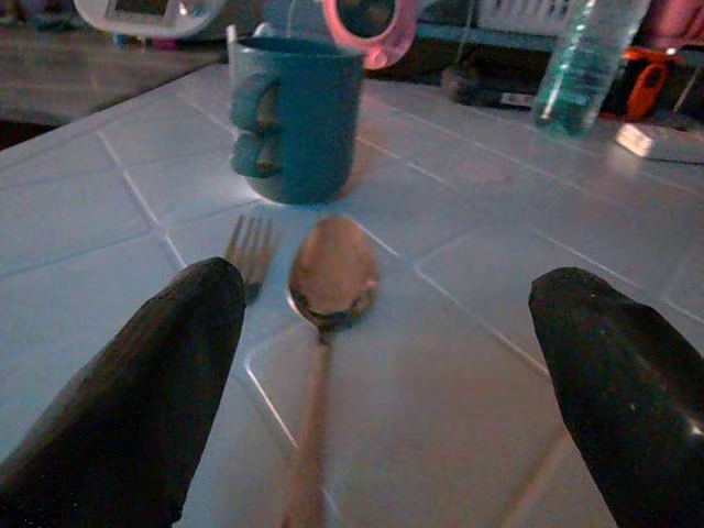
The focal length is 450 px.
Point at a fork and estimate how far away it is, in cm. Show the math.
Location: (248, 250)
Edge pixels: (224, 252), (270, 265)
Size in pixels = √((270 − 224)² + (265 − 252)²) = 48 px
True size ≈ 2.4 cm
Distance from the camera = focal length × true size ÷ size in pixels = 450 × 2.4 ÷ 48 = 22.5 cm
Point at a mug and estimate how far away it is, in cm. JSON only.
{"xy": [294, 116], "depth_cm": 23.7}
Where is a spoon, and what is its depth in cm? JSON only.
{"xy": [327, 288], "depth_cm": 19.1}
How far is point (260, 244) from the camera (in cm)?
22.2
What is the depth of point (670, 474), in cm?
6.1
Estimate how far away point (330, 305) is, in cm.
18.3
